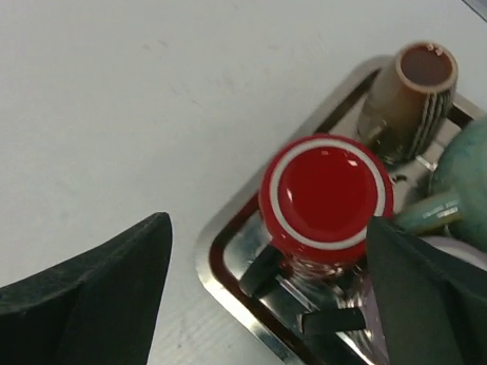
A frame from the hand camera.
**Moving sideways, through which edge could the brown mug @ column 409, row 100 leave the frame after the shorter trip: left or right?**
right

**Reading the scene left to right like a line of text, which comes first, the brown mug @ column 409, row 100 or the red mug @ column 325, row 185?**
the red mug

